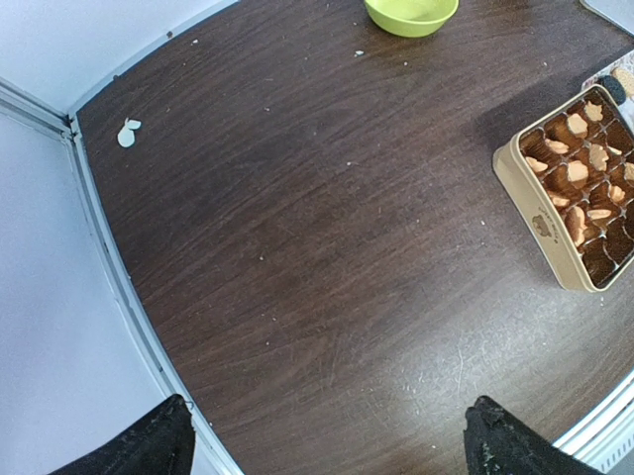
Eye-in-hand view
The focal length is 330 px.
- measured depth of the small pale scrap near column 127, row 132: 35.0 centimeters.
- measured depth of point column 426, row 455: 30.5 centimeters.
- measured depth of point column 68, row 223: 33.7 centimeters.
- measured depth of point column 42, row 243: 28.0 centimeters.
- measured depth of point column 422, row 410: 31.0 centimeters.
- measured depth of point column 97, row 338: 30.1 centimeters.
